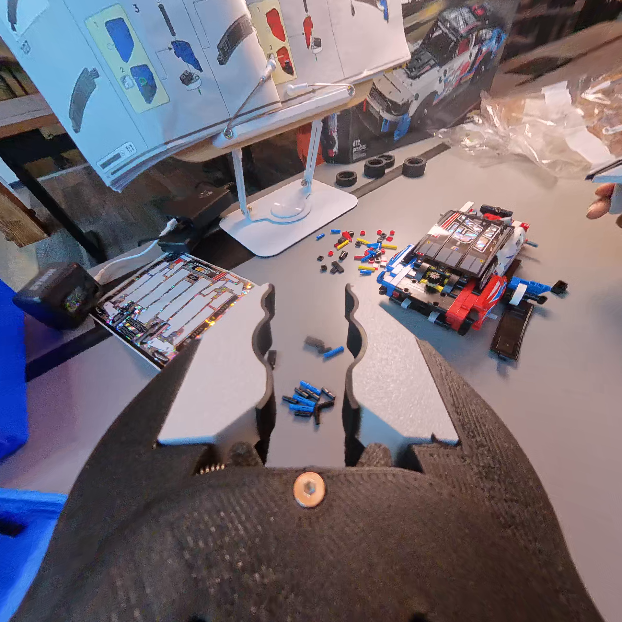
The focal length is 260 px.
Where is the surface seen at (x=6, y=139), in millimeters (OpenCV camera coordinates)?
(-1241, -699, 1065)

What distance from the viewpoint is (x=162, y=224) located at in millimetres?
1832

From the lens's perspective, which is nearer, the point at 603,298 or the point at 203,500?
the point at 203,500

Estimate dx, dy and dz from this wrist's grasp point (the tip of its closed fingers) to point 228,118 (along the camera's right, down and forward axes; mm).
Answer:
(-91, -200, 138)

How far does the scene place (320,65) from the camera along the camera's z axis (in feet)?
1.121

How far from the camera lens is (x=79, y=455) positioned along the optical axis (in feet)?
0.826

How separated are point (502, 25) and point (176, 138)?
27.53 inches

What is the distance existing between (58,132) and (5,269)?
3.536ft

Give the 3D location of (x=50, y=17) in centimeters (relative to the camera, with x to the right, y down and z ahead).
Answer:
(-22.7, -25.6, 22.8)

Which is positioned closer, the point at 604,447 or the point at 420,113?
the point at 604,447

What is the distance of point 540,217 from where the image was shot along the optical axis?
0.401m

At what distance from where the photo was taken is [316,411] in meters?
0.250

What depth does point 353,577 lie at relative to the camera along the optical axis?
1.58 inches

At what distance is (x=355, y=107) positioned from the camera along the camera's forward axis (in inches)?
19.99

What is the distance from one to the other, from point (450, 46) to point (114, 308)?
76.1 cm

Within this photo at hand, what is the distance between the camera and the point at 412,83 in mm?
522

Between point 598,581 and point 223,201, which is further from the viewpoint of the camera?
point 223,201

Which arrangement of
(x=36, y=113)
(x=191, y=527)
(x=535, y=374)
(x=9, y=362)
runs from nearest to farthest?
(x=191, y=527)
(x=535, y=374)
(x=9, y=362)
(x=36, y=113)

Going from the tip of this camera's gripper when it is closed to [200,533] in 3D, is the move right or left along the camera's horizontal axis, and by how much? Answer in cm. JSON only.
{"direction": "left", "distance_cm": 1.9}

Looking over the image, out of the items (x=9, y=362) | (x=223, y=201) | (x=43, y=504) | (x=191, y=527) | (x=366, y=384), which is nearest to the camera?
(x=191, y=527)

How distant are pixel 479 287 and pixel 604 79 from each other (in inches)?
23.59

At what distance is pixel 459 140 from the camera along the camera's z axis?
57.7 centimetres

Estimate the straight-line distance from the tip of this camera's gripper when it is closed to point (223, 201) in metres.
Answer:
0.388

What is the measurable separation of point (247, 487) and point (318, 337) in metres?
0.259

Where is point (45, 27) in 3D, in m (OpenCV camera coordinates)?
(-0.235, -0.251, 0.231)

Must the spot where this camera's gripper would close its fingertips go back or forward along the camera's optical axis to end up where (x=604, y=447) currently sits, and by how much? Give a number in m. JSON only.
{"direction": "forward", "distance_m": 0.060}

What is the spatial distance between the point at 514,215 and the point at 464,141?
27.2cm
